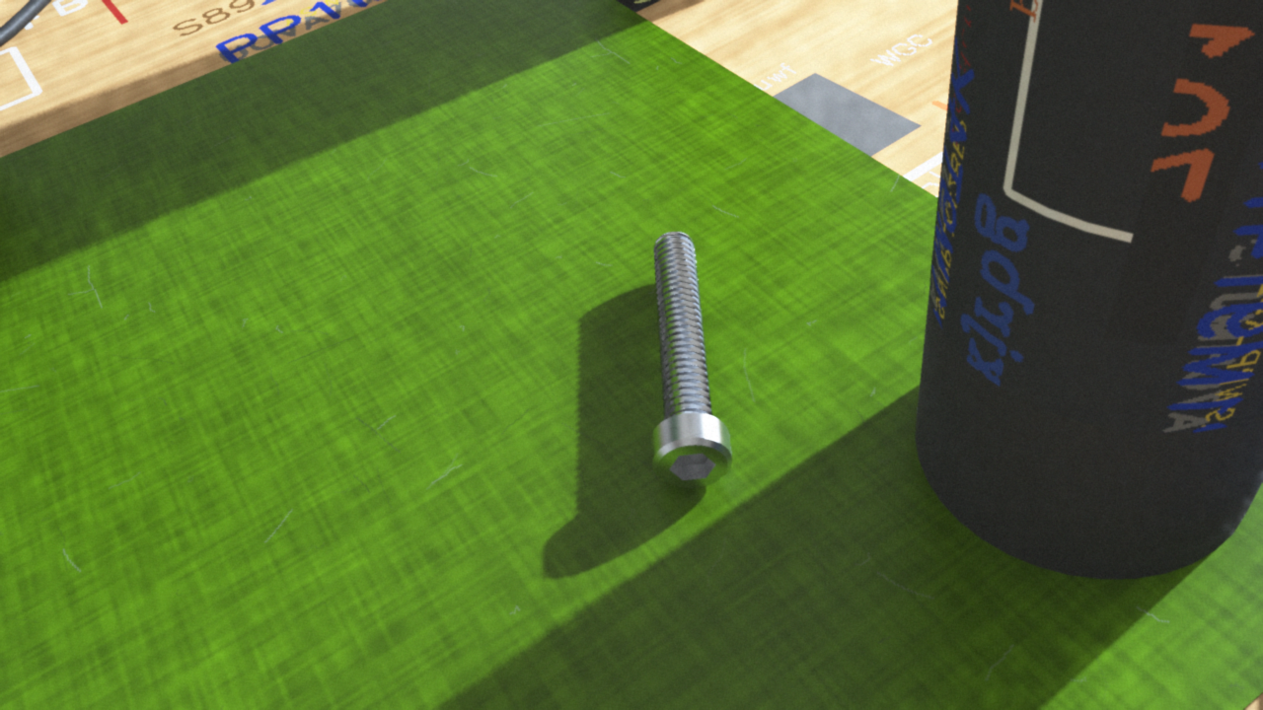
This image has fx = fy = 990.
Query: From where the camera sits, does the spot at pixel (722, 416) lie nearer than the spot at pixel (1173, 404)?
Options: Yes | No
Result: No
Query: Quick one: depth of the bolt at pixel (686, 391)?
Options: 0.20m | 0.10m | 0.38m
Result: 0.20m
Query: Is the spot at pixel (950, 702) nearer the camera than the spot at pixel (906, 396), or is it the reverse?
Options: the spot at pixel (950, 702) | the spot at pixel (906, 396)
Result: the spot at pixel (950, 702)
Query: quick check: the spot at pixel (1240, 7) or the spot at pixel (121, 51) closer to cam?
Options: the spot at pixel (121, 51) | the spot at pixel (1240, 7)
Result: the spot at pixel (1240, 7)
Query: How far from the camera would you say the spot at pixel (873, 65) is?
Options: 0.42m | 0.30m
Result: 0.30m
Query: Any idea how far the spot at pixel (873, 65) is from the bolt at pixel (686, 391)?
Options: 0.53m | 0.08m | 0.15m | 0.28m
Result: 0.15m
